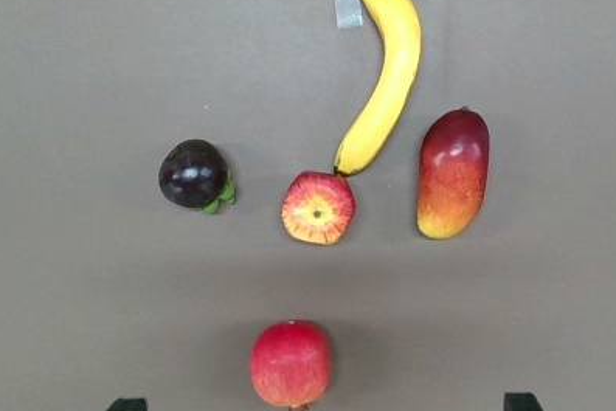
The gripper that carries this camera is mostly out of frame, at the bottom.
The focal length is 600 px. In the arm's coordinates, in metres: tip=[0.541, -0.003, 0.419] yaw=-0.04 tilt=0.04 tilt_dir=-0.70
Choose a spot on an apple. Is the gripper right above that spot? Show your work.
Apple: pixel (318, 208)
Going straight down, the gripper lands at: (344, 206)
Gap right in the image ≈ -0.022 m
Gap up in the image ≈ -0.001 m
Image right, in the arm's axes = (cos(yaw), sin(yaw)) = (cos(-0.04), sin(-0.04)) = (0.999, -0.040)
Image up, in the arm's axes = (-sin(yaw), cos(yaw)) = (0.040, 0.999)
Move = gap right × image right + gap up × image up = -0.022 × (0.999, -0.040) + (-0.001) × (0.040, 0.999) = (-0.022, 0.000) m
New position = tip + move = (0.541, -0.003) + (-0.022, 0.000) = (0.519, -0.003) m
Distance to move = √((-0.022)² + 0.000²) = 0.022 m
Lined up (within 0.02 m)? 0.022 ≥ 0.02, so no
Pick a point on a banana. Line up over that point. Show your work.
Banana: pixel (385, 76)
Going straight down, the gripper lands at: (344, 206)
Gap right in the image ≈ 0.040 m
Gap up in the image ≈ 0.115 m
Image right, in the arm's axes = (cos(yaw), sin(yaw)) = (cos(-0.04), sin(-0.04)) = (0.999, -0.040)
Image up, in the arm's axes = (-sin(yaw), cos(yaw)) = (0.040, 0.999)
Move = gap right × image right + gap up × image up = 0.040 × (0.999, -0.040) + 0.115 × (0.040, 0.999) = (0.045, 0.113) m
New position = tip + move = (0.541, -0.003) + (0.045, 0.113) = (0.586, 0.110) m
Distance to move = √(0.045² + 0.113²) = 0.122 m
Lined up before the move (within 0.02 m)? 0.122 ≥ 0.02, so no
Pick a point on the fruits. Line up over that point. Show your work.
Fruits: pixel (290, 363)
Going straight down, the gripper lands at: (344, 206)
Gap right in the image ≈ -0.051 m
Gap up in the image ≈ -0.139 m
Image right, in the arm's axes = (cos(yaw), sin(yaw)) = (cos(-0.04), sin(-0.04)) = (0.999, -0.040)
Image up, in the arm's axes = (-sin(yaw), cos(yaw)) = (0.040, 0.999)
Move = gap right × image right + gap up × image up = -0.051 × (0.999, -0.040) + (-0.139) × (0.040, 0.999) = (-0.057, -0.137) m
New position = tip + move = (0.541, -0.003) + (-0.057, -0.137) = (0.484, -0.140) m
Distance to move = √((-0.057)² + (-0.137)²) = 0.148 m
Lined up before the move (within 0.02 m)? 0.148 ≥ 0.02, so no
